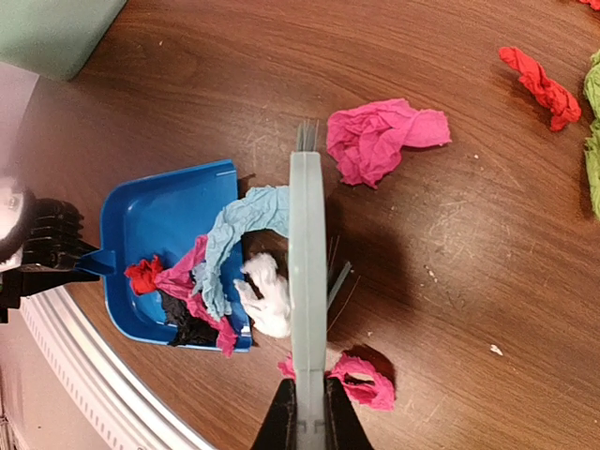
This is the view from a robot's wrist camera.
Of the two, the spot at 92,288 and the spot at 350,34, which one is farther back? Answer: The spot at 92,288
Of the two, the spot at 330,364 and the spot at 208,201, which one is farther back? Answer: The spot at 208,201
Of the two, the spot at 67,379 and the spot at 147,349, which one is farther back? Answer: The spot at 67,379
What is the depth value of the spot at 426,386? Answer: 16.1 cm
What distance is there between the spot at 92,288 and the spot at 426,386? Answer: 30.8 cm
